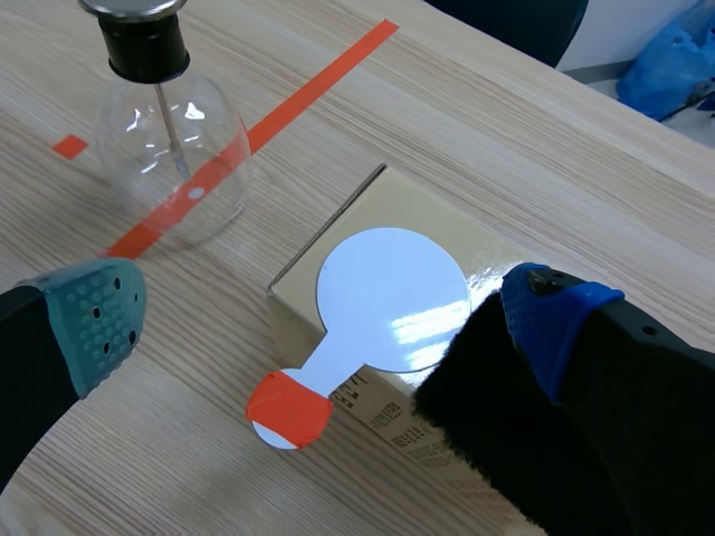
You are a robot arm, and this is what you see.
Q1. How far away does the spot at <72, 432> sit from the point where this was shot, in inches? Round it. Don't use digits.
A1. ten inches

Q2. Estimate depth: the spot at <62, 372>. [inches] Round it. Don't use digits.
A2. three inches

Q3. distance from camera to the spot at <64, 242>, in inches? Round it. Don't use digits.
A3. twelve inches

Q4. How much distance separates the camera from the spot at <260, 417>, in inches? Round it. Don't use digits.
A4. seven inches

